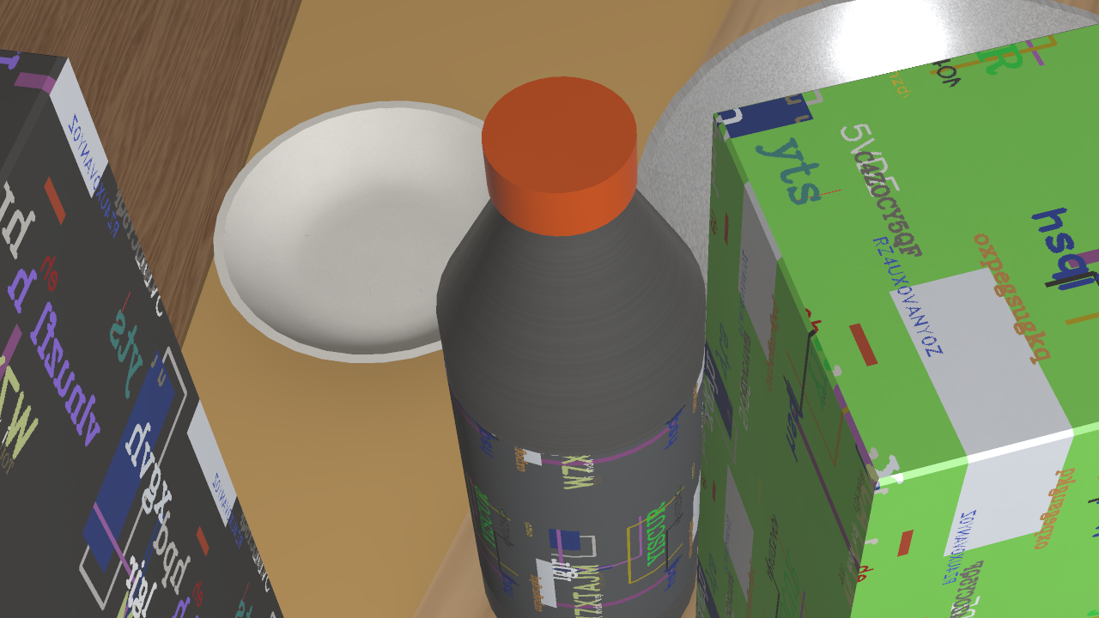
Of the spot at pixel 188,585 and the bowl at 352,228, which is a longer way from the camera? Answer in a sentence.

I think the bowl at 352,228.

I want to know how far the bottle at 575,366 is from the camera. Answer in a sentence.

It's about 36.2 cm away.

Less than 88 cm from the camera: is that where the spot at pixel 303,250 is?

yes

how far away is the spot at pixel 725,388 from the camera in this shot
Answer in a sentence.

Its depth is about 33.8 cm.

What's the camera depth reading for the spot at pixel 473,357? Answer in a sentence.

The spot at pixel 473,357 sits about 37.1 cm away.

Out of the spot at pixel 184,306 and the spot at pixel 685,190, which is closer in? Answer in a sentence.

The spot at pixel 685,190 is the nearer one.

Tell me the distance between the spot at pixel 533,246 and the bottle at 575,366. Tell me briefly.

Just about 2.8 cm.

